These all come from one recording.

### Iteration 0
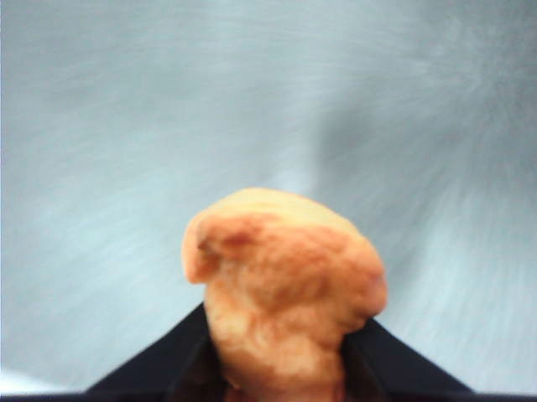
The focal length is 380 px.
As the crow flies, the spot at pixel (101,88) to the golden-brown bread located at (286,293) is 167 mm.
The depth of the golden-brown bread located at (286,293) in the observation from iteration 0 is 79 mm.
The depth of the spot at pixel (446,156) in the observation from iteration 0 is 169 mm.

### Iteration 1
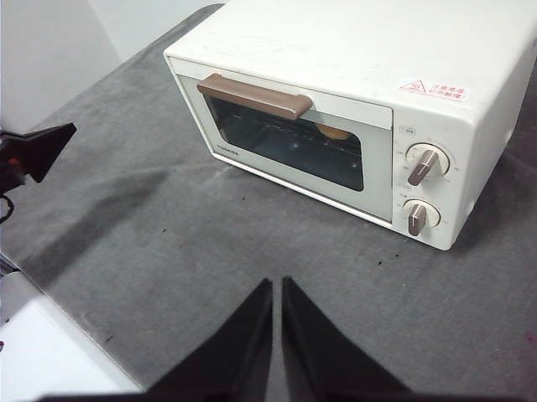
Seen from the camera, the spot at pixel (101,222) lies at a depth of 581 mm.
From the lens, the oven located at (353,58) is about 357 mm away.
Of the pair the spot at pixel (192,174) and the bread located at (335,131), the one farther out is the spot at pixel (192,174).
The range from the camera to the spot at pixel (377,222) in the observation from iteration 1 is 445 mm.
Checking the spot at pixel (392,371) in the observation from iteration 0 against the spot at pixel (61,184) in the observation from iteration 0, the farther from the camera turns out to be the spot at pixel (61,184) in the observation from iteration 0.
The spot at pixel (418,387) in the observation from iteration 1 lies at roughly 352 mm from the camera.
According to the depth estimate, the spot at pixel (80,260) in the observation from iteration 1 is 538 mm from the camera.
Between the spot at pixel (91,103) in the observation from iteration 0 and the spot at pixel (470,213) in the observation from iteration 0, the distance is 193 mm.
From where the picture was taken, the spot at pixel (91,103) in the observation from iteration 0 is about 198 mm away.
